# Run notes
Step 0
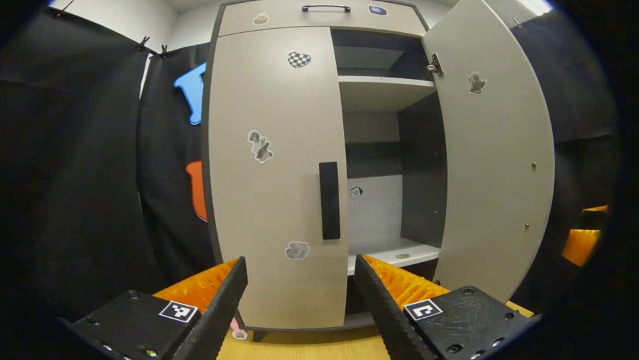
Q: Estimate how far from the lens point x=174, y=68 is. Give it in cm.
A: 66.8
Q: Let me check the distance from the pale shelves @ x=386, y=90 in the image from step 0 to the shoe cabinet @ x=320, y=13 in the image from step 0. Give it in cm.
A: 25.9
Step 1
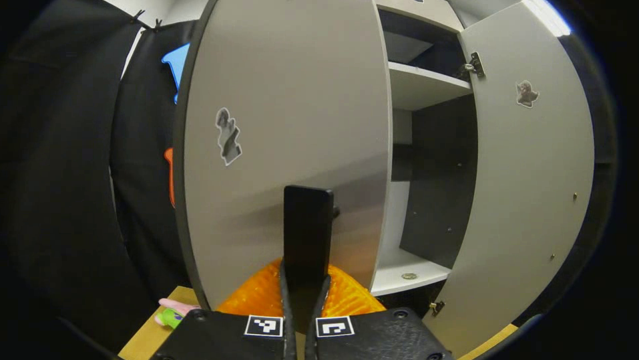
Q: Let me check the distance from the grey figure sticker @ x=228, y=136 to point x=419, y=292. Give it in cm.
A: 55.7
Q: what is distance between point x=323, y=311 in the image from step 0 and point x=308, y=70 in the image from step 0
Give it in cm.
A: 57.2
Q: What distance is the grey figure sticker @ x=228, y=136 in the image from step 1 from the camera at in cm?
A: 19.6
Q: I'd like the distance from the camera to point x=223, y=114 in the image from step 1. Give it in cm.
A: 19.5
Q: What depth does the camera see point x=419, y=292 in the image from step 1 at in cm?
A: 42.4
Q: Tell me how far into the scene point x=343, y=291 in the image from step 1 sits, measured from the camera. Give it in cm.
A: 10.4
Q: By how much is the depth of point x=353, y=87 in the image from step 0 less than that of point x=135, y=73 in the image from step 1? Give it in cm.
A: 8.2
